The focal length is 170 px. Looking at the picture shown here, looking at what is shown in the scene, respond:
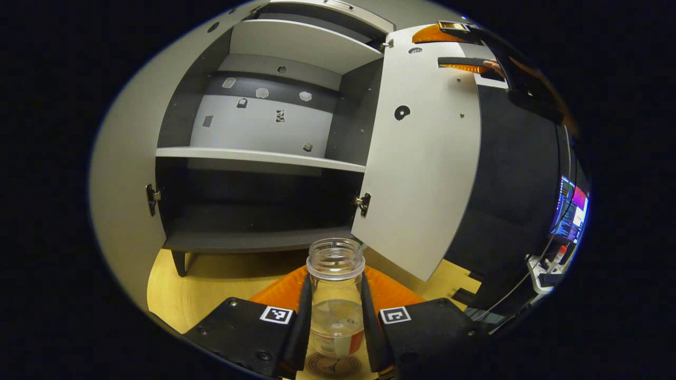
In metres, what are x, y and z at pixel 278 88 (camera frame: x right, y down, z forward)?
(-0.196, -0.393, 0.438)

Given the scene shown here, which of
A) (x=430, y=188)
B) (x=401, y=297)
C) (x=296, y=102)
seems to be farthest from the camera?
(x=296, y=102)

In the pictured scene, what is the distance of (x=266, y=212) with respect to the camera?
1.434 feet

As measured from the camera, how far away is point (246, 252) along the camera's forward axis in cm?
27.0

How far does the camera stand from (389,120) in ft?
1.066

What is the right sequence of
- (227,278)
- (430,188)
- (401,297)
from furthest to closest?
(227,278) → (430,188) → (401,297)

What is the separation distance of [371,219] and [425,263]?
0.160m

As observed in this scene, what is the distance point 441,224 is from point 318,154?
1.565 ft

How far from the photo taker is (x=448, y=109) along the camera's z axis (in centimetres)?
20.8

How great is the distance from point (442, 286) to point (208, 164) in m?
0.818

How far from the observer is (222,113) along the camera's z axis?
0.382m

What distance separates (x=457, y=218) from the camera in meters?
0.207

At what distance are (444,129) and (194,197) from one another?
0.663 m

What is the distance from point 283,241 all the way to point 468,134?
1.325ft

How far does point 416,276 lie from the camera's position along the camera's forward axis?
254mm

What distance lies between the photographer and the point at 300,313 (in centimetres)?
6.8

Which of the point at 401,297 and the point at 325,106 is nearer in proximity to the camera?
the point at 401,297

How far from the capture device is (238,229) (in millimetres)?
320

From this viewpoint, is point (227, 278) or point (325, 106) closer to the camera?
point (227, 278)

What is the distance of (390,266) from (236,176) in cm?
56.2

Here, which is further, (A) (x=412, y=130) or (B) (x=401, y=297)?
(A) (x=412, y=130)

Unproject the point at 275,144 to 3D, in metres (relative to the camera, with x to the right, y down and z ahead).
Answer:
(-0.200, -0.177, 0.504)

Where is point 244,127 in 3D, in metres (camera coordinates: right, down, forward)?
(-0.291, -0.232, 0.436)
